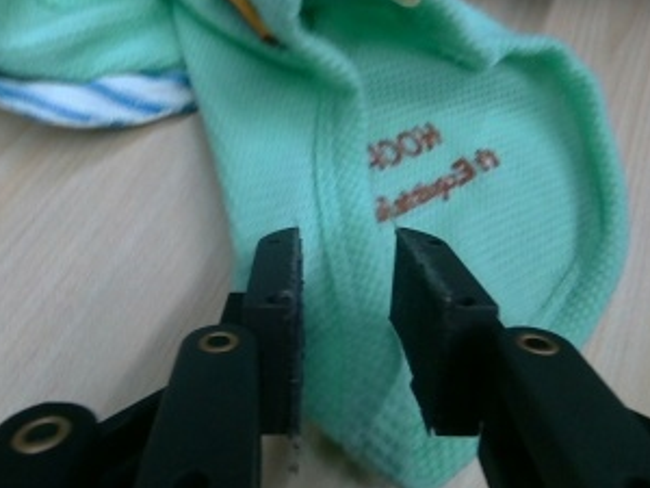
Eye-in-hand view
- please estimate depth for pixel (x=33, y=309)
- 11.5 cm
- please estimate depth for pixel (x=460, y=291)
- 7.8 cm
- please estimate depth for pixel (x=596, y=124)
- 16.4 cm
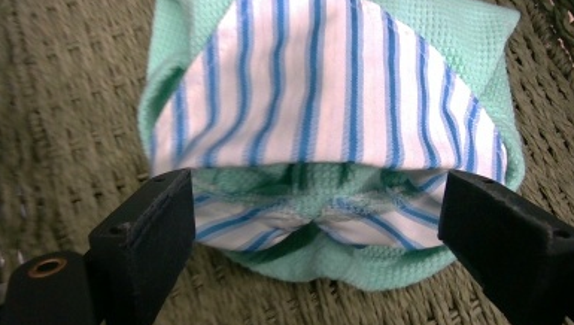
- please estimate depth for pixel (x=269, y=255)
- 13.3 cm
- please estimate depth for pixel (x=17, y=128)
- 13.8 cm
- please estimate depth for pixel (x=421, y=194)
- 10.6 cm
